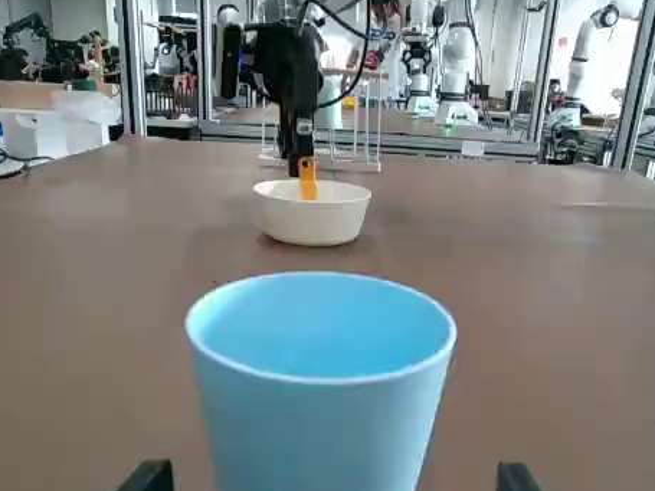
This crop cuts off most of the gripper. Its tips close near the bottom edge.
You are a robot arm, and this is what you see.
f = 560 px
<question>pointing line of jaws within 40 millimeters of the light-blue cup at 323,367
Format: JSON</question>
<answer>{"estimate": true}</answer>
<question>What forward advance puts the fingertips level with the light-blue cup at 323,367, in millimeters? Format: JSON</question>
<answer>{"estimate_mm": 46}</answer>
